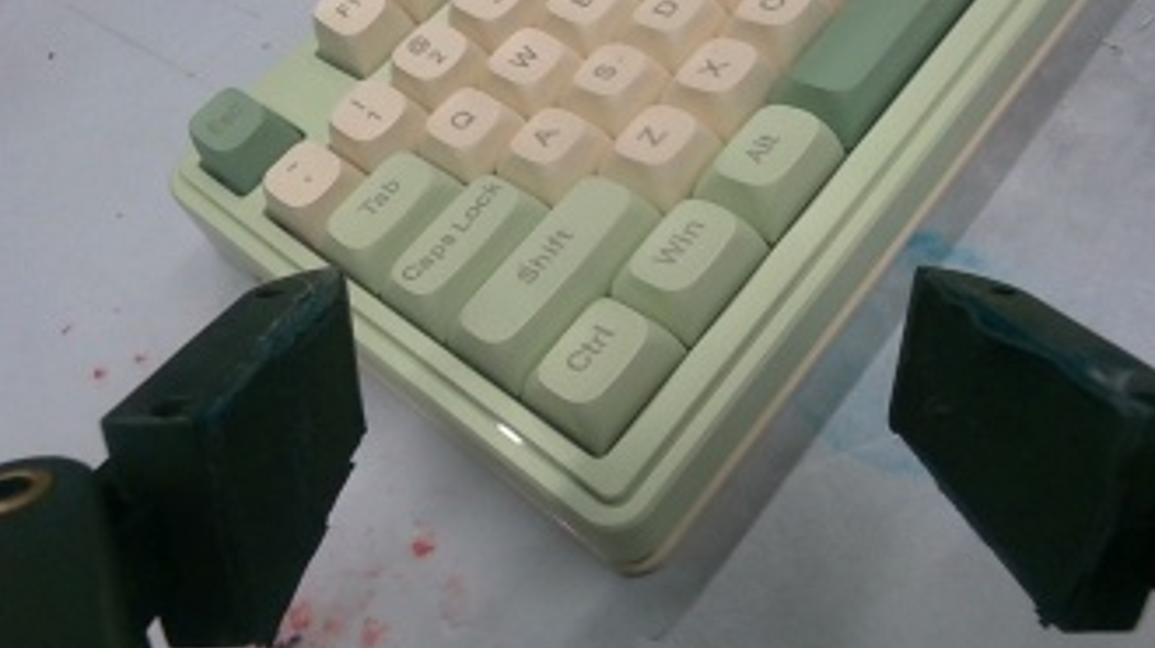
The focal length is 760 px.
[request] What distance is the keyboard from the camera at?
A: 5 in
B: 3 in
[reply] A
[request] Would the Ctrl key go between two walls 1.9 in apart?
A: No
B: Yes
[reply] B
[request] How far are the Ctrl key @ [600, 362] and the keyboard @ [617, 523] from each other? Roughly is fine.
[reply] 1 in
